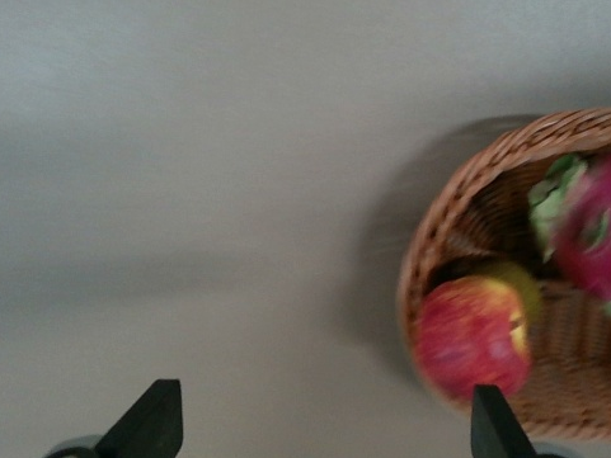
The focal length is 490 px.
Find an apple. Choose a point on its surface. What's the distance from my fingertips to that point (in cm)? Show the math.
Where the fingertips would meet: pixel (327, 412), depth ~ 16.4 cm
Apple: pixel (471, 322), depth ~ 27.1 cm
Forward = object depth - fingertip depth = 27.1 - 16.4 = 10.7 cm
Right of the fingertips ~ 7.3 cm
Down from the fingertips ~ -0.9 cm
Total distance = sqrt(forward**2 + right**2 + down**2) = sqrt(10.7**2 + 7.3**2 + (-0.9)**2) = 13.0 cm
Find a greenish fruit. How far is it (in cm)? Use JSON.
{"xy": [488, 265], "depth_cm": 33.8}
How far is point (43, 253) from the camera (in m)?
0.357
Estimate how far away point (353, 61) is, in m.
0.337
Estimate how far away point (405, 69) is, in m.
0.341
